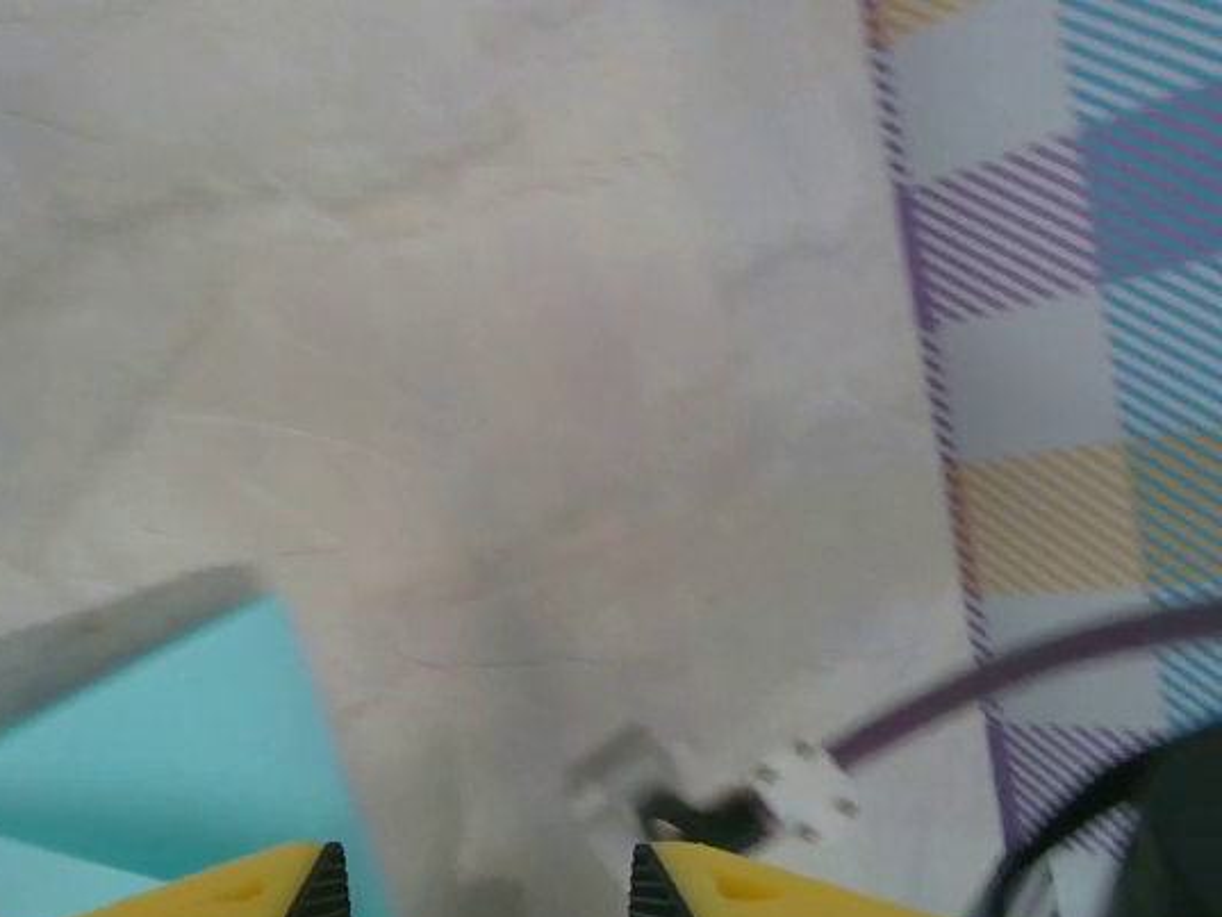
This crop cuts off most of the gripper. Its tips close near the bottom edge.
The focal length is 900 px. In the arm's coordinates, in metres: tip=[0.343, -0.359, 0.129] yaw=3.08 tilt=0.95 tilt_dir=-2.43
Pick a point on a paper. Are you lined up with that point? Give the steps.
Paper: at (192, 761)
Going straight down, the gripper lands at: (77, 798)
Offset right in the image ≈ 0.023 m
Offset up in the image ≈ 0.005 m
Image right, in the arm's axes = (cos(yaw), sin(yaw)) = (cos(3.08), sin(3.08)) = (-0.998, 0.062)
Image up, in the arm's axes = (-sin(yaw), cos(yaw)) = (-0.062, -0.998)
Move = offset right × image right + offset up × image up = 0.023 × (-0.998, 0.062) + 0.005 × (-0.062, -0.998) = (-0.023, -0.004) m
New position = tip + move = (0.343, -0.359) + (-0.023, -0.004) = (0.320, -0.363) m
Distance to move = √((-0.023)² + (-0.004)²) = 0.023 m
Lined up (within 0.02 m)? 0.023 ≥ 0.02, so no
